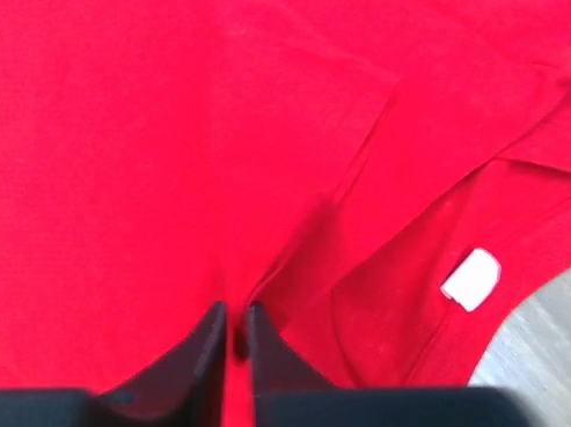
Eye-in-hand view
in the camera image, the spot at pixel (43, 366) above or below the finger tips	below
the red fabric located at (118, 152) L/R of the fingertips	left
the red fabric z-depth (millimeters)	252
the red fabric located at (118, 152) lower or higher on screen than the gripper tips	higher
